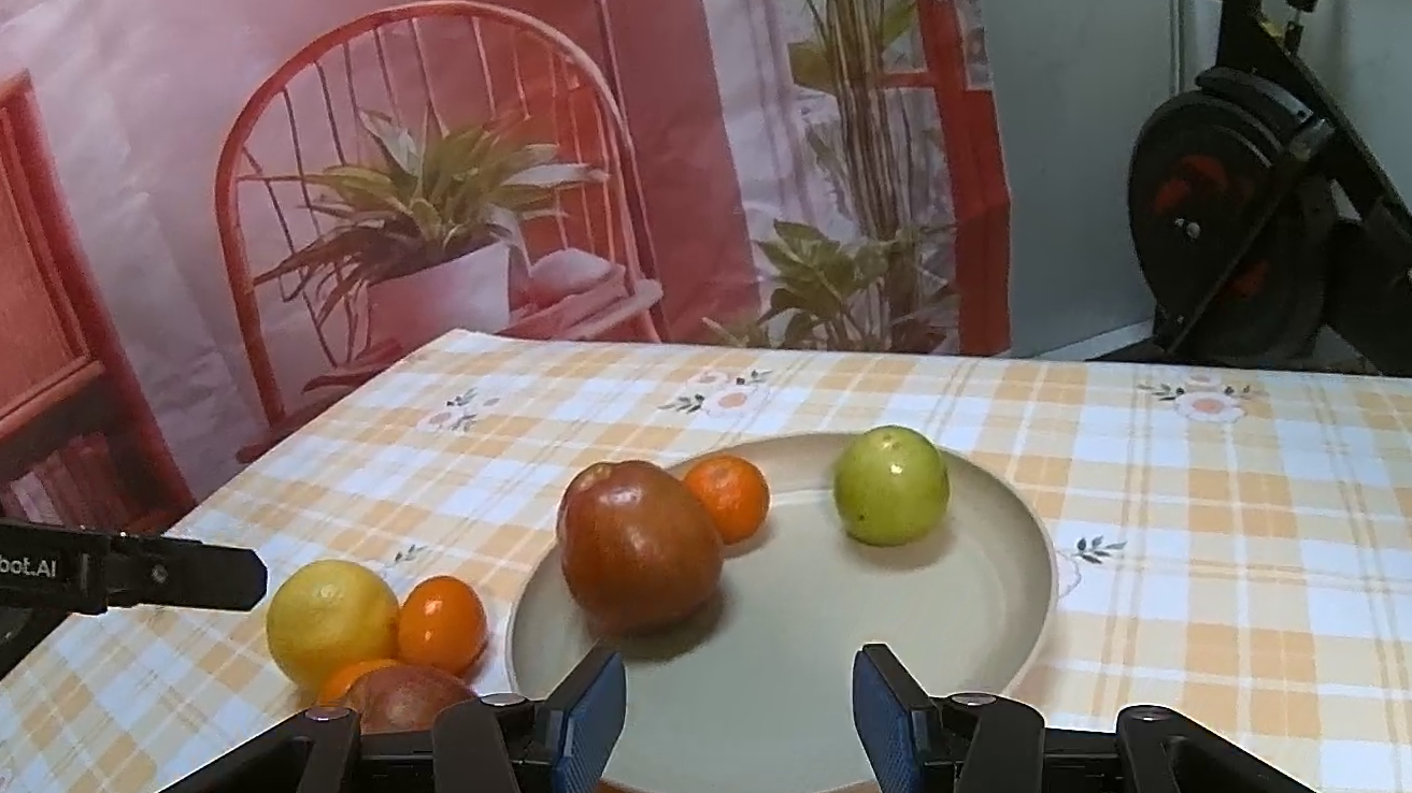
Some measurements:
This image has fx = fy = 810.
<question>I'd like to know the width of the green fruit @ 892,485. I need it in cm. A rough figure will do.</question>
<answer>A grasp on the green fruit @ 892,485 requires a jaw opening of about 5 centimetres.</answer>
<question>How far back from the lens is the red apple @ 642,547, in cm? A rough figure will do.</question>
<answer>The estimated depth of the red apple @ 642,547 from the camera is 28 centimetres.</answer>
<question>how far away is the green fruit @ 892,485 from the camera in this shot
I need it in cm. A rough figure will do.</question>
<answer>The distance between the lens and the green fruit @ 892,485 is 30 centimetres.</answer>
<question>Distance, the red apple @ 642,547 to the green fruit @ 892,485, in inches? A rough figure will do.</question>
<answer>Between the red apple @ 642,547 and the green fruit @ 892,485, the distance is 4 inches.</answer>
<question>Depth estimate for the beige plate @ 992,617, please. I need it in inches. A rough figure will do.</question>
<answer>The beige plate @ 992,617 lies at roughly 11 inches from the camera.</answer>
